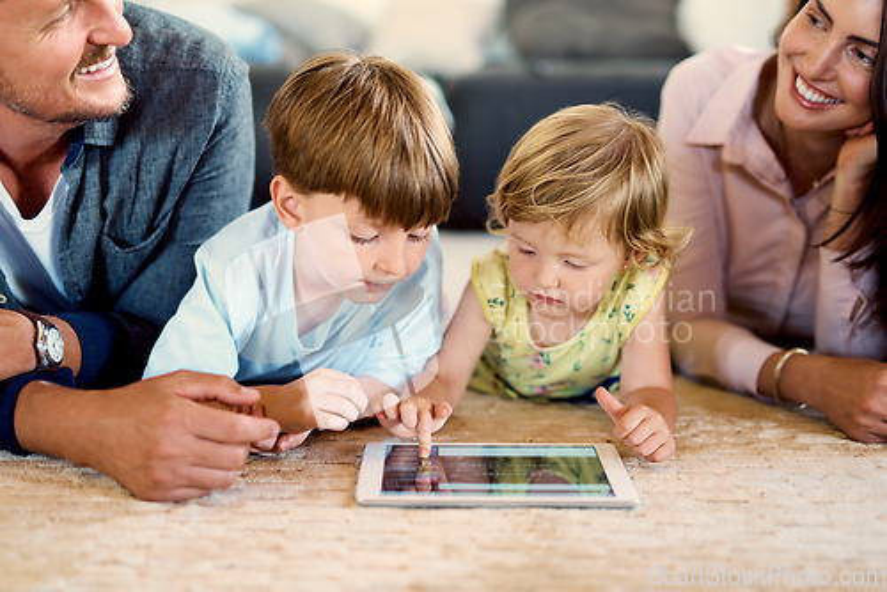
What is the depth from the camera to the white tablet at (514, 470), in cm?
102.0
